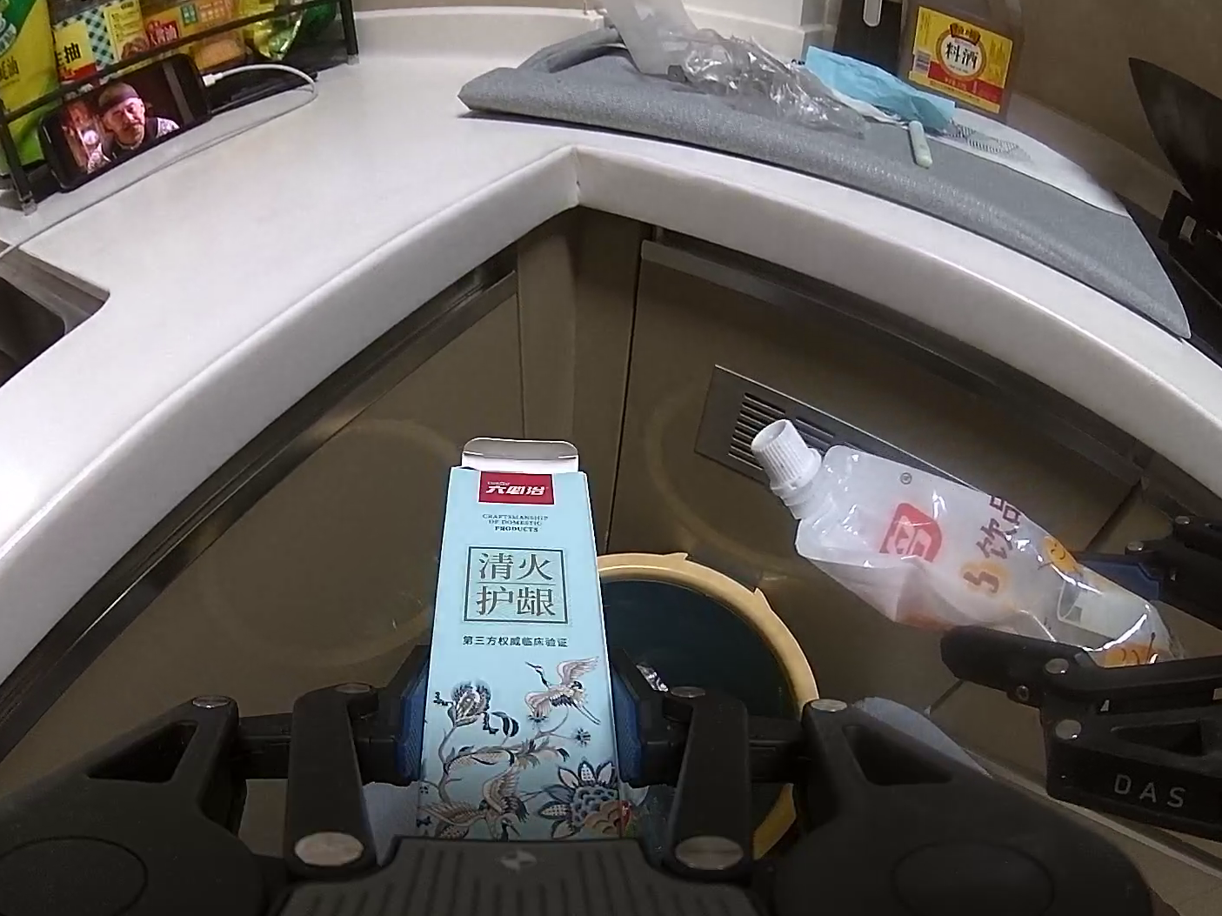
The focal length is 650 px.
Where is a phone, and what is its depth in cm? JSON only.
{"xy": [125, 129], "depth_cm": 42.0}
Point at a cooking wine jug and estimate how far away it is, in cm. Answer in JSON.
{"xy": [964, 46], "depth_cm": 44.2}
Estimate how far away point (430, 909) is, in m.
0.05
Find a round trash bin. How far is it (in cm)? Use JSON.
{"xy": [725, 620], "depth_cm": 53.1}
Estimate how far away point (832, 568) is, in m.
0.18
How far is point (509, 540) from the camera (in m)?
0.16
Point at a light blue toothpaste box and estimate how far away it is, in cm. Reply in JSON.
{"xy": [521, 611], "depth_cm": 14.2}
